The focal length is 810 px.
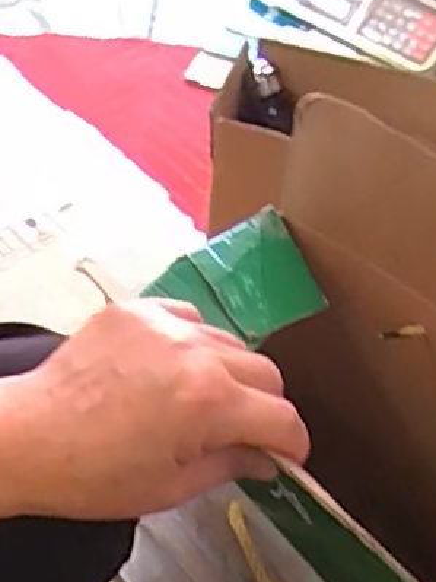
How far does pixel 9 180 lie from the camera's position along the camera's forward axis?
1.011 metres

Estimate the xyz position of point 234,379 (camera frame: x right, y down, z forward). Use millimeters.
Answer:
(6, 33, 299)

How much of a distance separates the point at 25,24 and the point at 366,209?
42.04 inches

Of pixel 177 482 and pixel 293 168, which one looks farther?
pixel 293 168

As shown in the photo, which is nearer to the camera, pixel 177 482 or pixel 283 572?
pixel 177 482

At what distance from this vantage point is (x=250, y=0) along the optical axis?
134.3 centimetres

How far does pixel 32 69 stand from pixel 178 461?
38.69 inches

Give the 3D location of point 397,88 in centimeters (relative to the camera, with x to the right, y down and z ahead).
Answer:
(17.5, -19.8, 83.5)

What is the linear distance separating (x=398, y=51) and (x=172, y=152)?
0.365m

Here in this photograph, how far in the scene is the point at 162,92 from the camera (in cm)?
115.1

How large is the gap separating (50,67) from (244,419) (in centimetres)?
97.3

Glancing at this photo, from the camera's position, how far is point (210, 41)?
1.292 meters

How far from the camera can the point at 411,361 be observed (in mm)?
477

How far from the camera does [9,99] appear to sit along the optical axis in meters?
1.114

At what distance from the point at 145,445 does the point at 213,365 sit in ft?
0.128

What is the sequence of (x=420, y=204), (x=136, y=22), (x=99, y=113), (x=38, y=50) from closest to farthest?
(x=420, y=204) < (x=99, y=113) < (x=38, y=50) < (x=136, y=22)

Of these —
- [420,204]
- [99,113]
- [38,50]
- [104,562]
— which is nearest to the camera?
[104,562]

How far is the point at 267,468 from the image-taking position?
33.9cm

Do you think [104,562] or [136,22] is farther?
[136,22]

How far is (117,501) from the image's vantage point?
0.299 meters

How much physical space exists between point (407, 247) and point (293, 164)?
79mm

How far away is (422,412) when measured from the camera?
476 mm

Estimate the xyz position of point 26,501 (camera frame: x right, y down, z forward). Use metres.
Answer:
(-0.071, 0.078, 0.294)
